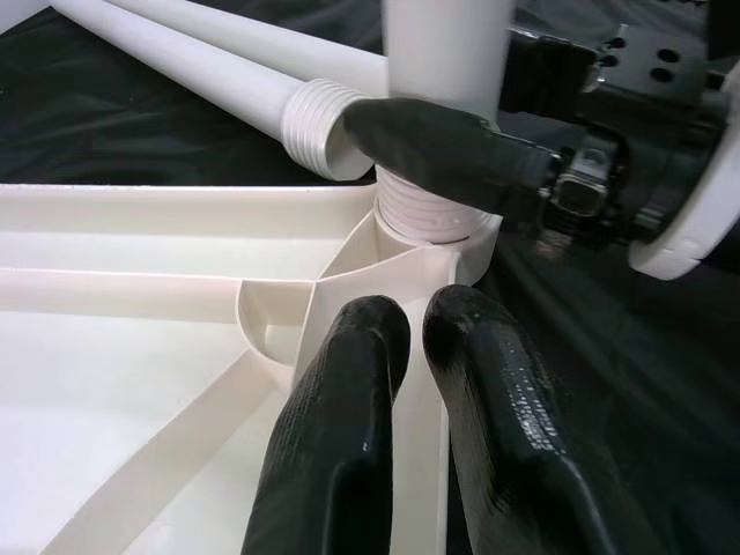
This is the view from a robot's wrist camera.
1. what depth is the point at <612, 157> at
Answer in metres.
0.129 m.
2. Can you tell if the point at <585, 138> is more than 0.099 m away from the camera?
Yes.
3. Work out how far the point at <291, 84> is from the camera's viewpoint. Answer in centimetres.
25.0 cm.
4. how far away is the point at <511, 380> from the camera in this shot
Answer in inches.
2.5 in.
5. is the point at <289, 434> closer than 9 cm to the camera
Yes.
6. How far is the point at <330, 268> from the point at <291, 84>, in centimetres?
11.3 cm.
